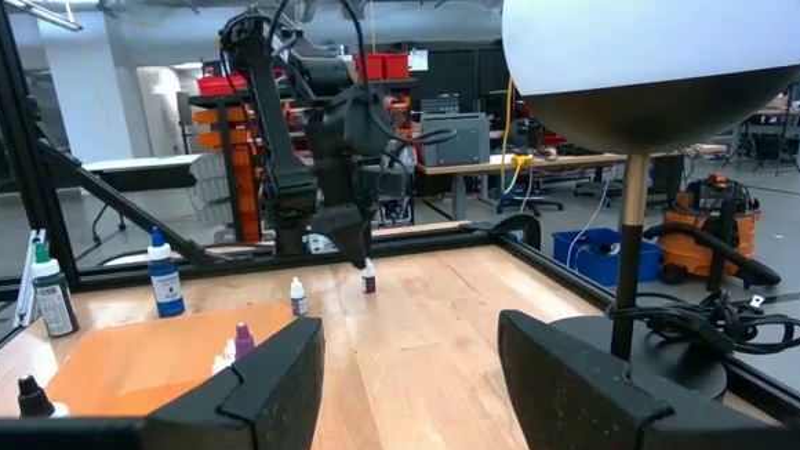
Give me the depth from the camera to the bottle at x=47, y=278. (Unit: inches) Approximately 21 in
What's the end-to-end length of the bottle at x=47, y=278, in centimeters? Approximately 12 cm
